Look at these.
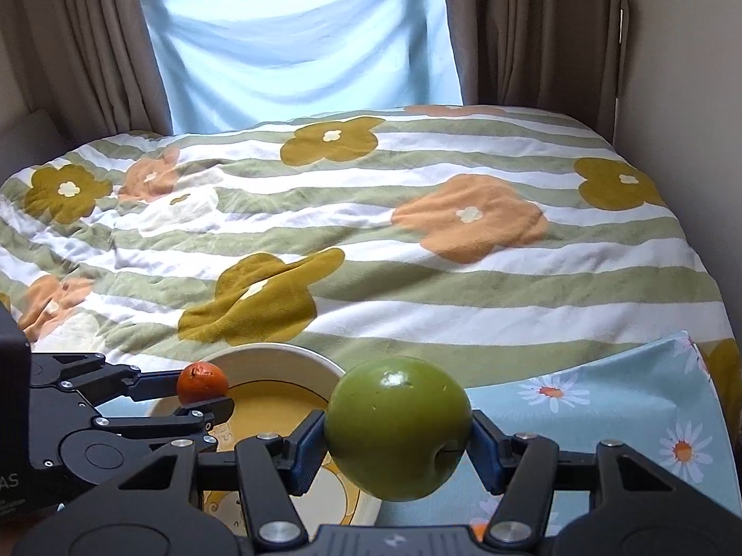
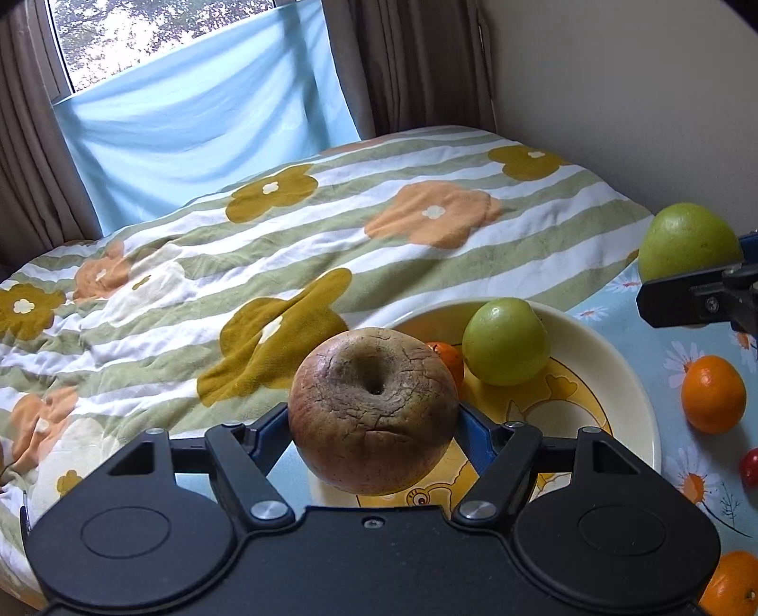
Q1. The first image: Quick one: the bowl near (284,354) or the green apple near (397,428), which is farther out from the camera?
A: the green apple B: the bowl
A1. B

